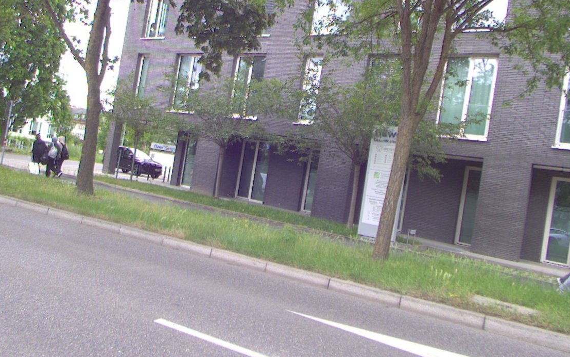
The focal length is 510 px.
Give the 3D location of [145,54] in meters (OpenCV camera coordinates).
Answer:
(-7.05, -6.04, 25.07)

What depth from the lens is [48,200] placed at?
10.4 metres

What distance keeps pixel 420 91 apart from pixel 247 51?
4690 mm

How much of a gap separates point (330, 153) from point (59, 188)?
8.32 meters

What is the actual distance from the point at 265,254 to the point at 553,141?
37.8 feet

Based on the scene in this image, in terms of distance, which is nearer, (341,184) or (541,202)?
(541,202)

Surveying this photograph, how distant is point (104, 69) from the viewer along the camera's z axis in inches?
507

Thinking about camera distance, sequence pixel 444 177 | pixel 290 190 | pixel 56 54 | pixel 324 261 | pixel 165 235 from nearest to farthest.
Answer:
pixel 324 261 → pixel 165 235 → pixel 444 177 → pixel 290 190 → pixel 56 54

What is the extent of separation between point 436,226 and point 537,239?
312cm

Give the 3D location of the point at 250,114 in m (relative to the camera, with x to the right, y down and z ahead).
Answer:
(-1.26, -2.17, 18.00)

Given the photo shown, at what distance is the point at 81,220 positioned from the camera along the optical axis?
9.35 meters

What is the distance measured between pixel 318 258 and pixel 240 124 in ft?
40.7

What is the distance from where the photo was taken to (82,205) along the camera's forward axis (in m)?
10.4

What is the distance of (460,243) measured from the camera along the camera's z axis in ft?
60.6

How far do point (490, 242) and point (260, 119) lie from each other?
9.69 m

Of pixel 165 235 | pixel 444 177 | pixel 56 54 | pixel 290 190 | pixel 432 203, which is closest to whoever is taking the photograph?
pixel 165 235

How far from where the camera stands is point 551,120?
15.8m

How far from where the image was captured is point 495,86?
667 inches

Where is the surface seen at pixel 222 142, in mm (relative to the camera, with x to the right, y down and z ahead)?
(-2318, -1269, 18347)

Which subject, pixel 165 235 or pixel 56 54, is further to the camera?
pixel 56 54

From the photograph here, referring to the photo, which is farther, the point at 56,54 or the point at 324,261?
the point at 56,54

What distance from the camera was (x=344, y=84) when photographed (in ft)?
63.3

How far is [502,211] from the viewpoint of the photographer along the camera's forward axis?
642 inches
